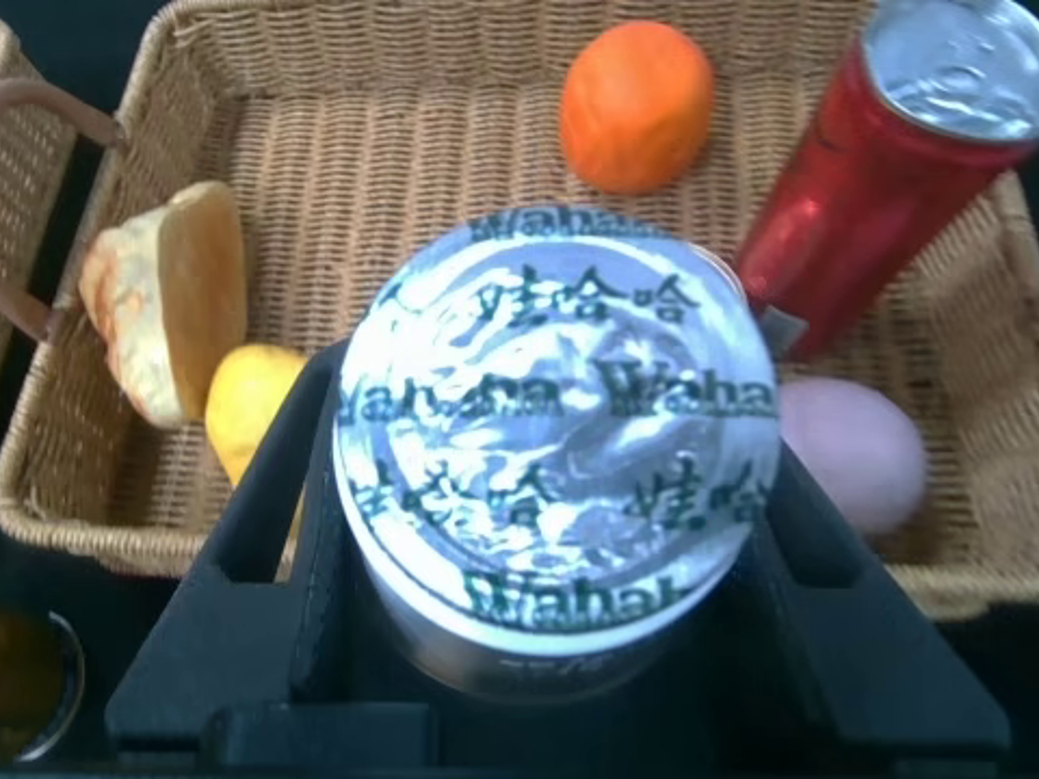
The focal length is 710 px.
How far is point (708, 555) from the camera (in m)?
0.068
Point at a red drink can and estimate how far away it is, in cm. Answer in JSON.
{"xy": [947, 98], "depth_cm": 19.0}
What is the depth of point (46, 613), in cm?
32.3
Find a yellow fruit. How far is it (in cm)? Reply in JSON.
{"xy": [258, 368], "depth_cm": 27.8}
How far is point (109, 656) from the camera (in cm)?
31.1
